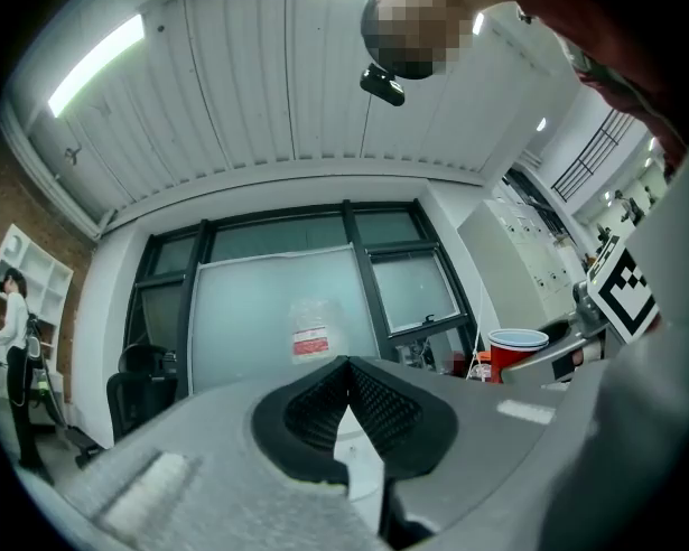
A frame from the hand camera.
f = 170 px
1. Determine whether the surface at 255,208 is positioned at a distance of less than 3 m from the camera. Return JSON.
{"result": true}
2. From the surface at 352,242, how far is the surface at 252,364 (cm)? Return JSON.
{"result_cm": 138.0}
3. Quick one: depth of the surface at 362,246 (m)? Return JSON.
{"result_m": 1.538}
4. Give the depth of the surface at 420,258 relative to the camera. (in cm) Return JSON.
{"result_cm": 166.0}
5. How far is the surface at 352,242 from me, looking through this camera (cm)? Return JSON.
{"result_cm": 161.9}
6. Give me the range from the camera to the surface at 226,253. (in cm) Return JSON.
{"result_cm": 159.1}
